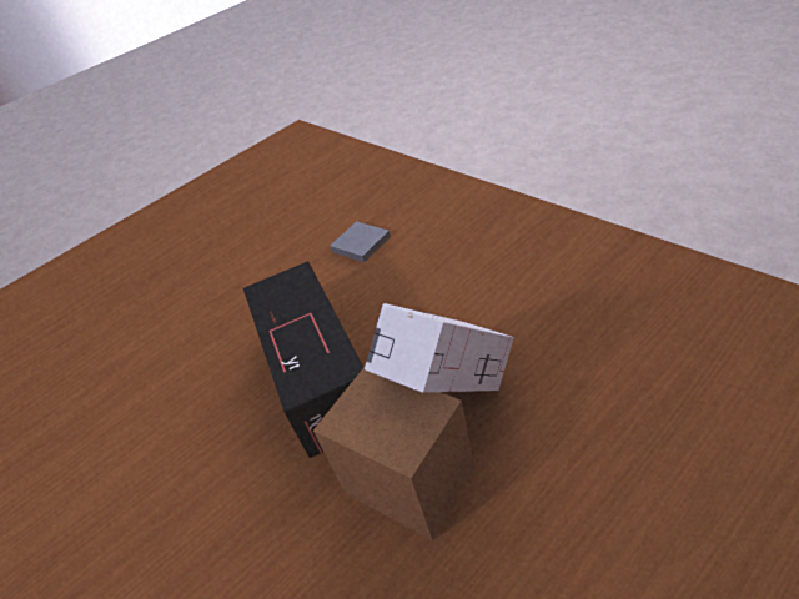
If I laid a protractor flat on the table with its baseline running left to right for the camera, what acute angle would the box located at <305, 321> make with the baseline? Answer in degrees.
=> 67°.
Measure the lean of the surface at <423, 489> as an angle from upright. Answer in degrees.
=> 0°.
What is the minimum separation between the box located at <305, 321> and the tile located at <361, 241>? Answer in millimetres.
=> 71 mm.
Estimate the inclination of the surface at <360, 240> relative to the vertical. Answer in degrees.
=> 90°.
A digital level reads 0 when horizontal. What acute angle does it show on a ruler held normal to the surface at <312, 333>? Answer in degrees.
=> 90°.
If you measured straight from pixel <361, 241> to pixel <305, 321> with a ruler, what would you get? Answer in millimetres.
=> 178 mm.
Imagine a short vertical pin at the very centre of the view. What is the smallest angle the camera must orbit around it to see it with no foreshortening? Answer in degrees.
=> 41°.
